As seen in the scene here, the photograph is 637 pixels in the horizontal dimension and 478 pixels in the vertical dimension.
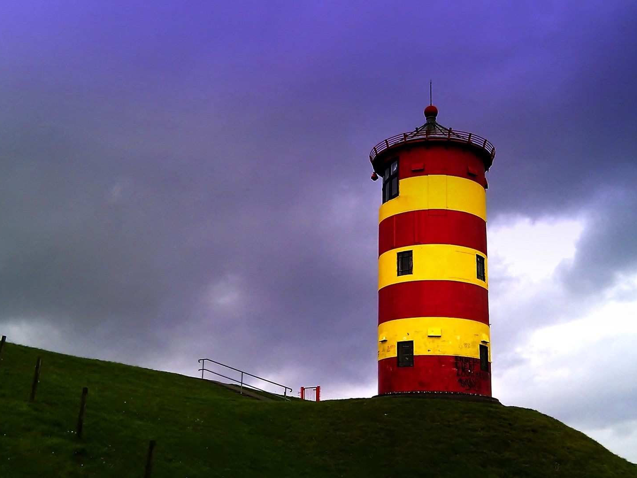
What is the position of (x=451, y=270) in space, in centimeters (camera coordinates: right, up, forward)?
(721, -169, 3813)

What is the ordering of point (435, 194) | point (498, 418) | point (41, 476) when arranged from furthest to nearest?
point (435, 194), point (498, 418), point (41, 476)

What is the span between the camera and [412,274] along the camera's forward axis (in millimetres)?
38575

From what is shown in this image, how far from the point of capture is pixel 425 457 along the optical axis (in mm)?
29283

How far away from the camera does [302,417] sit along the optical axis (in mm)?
33524

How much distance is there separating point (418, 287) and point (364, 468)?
12.1 metres

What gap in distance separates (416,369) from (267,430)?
9.30 meters

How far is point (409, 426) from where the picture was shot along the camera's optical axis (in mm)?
31888

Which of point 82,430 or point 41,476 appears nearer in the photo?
point 41,476

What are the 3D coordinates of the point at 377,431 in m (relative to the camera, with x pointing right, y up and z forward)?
(2.69, -8.70, 31.68)

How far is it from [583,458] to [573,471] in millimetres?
1594

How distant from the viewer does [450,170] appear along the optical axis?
3995 cm

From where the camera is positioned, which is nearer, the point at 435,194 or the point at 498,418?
the point at 498,418

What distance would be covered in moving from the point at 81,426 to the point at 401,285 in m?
19.3

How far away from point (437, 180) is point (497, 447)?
15.4 m

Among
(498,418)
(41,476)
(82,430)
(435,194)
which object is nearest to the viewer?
(41,476)

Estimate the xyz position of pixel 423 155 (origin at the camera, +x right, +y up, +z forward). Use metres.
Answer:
(6.04, 4.82, 40.37)

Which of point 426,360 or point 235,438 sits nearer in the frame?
point 235,438

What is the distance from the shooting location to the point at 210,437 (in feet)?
97.4

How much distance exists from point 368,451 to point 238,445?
5551mm

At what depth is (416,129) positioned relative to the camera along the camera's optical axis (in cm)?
4187

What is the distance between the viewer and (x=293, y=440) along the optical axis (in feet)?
101

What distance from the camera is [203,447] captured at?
2838 cm
